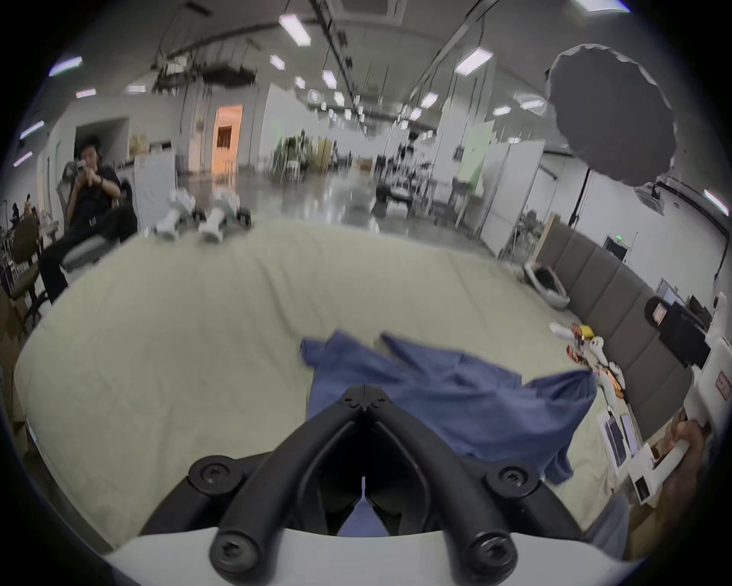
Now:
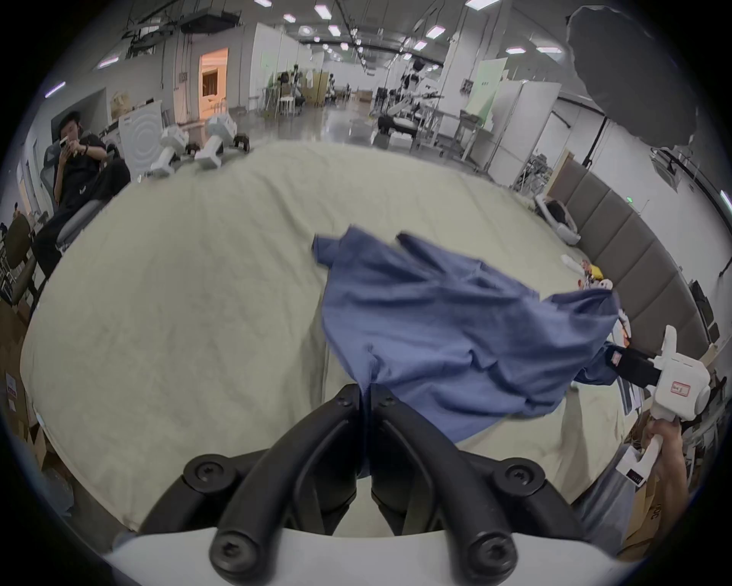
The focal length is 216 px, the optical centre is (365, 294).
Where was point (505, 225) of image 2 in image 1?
[491, 304]
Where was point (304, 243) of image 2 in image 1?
[293, 342]
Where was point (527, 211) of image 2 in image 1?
[516, 283]
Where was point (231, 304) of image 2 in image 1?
[225, 395]
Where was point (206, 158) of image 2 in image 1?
[209, 231]
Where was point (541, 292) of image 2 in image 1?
[523, 374]
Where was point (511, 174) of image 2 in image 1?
[502, 237]
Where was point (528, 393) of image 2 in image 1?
hidden
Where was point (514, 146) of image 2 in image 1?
[504, 209]
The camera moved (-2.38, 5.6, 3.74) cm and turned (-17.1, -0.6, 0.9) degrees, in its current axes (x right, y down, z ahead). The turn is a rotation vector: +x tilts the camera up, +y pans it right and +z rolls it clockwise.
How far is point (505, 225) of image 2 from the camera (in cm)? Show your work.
In image 1: (491, 304)
Lens distortion: too large to triangulate
Depth by eye ~ 55.8 cm
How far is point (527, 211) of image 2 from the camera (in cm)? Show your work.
In image 1: (516, 283)
Lens distortion: too large to triangulate
Depth by eye ~ 72.1 cm
